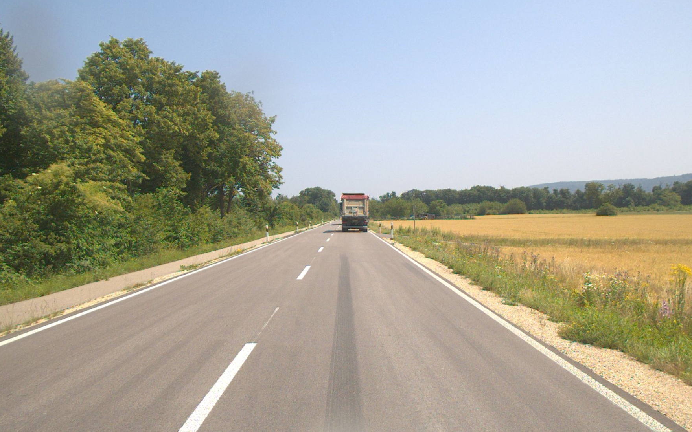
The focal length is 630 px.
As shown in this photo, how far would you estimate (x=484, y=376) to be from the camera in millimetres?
6188

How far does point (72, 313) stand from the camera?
12.4 metres

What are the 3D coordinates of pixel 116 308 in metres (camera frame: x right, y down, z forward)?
(-4.12, 1.59, 11.50)

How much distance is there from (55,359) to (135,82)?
36.0 m

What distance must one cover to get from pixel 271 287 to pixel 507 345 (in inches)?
287

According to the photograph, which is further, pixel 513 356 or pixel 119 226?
pixel 119 226

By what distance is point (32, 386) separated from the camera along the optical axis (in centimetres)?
609

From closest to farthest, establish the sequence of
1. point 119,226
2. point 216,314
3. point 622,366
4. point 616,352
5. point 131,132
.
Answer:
point 622,366
point 616,352
point 216,314
point 119,226
point 131,132

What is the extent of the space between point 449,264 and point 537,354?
14.1 metres

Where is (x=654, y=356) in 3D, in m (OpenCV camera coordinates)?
(3.57, 1.56, 7.28)

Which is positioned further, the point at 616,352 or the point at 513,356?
the point at 616,352

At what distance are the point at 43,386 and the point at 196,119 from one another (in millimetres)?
39032

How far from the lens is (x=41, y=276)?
19636 millimetres

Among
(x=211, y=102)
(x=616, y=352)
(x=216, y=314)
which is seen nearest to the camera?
(x=616, y=352)

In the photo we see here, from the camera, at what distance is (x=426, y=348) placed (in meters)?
7.39

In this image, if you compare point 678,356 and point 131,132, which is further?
point 131,132

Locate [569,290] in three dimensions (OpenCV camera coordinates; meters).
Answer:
(4.44, 1.41, 12.51)

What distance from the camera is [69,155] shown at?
80.2ft

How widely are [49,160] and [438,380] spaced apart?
21783 mm

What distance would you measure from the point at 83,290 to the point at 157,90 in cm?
2618

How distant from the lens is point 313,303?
11.2 meters

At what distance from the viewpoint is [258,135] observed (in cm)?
7404

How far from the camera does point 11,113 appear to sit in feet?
75.3
